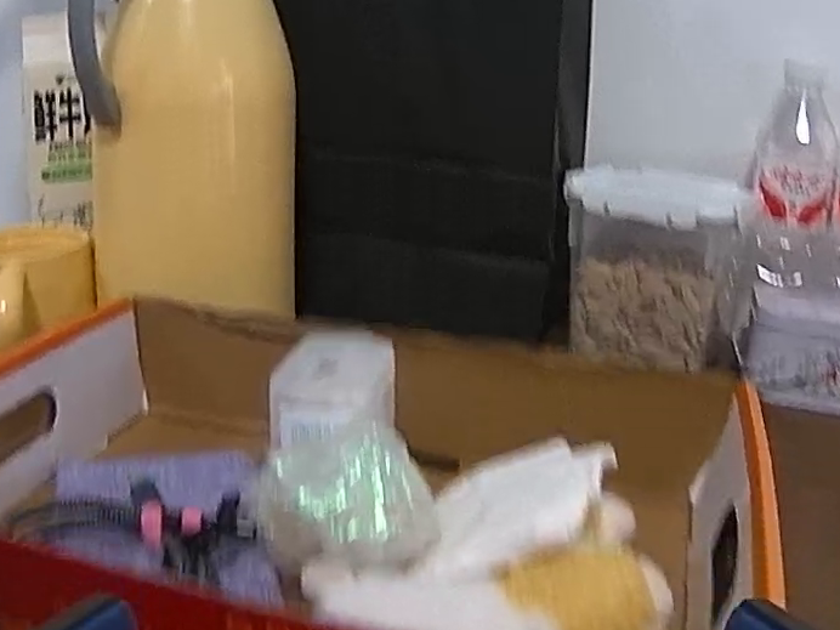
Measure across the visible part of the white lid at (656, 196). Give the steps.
True size ≈ 12.0 cm
Endpoints: (565, 184), (743, 209)
Apparent size = √((743 - 565)² + (209 - 184)²) = 180 px
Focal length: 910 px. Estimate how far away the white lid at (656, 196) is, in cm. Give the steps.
Depth = focal length · true size / apparent size = 910 · 12.0 / 180 = 60.7 cm
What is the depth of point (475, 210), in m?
0.63
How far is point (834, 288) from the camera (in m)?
0.62
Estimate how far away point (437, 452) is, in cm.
46.7
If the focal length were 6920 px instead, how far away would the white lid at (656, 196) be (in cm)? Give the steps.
Depth = focal length · true size / apparent size = 6920 · 12.0 / 180 = 461.3 cm
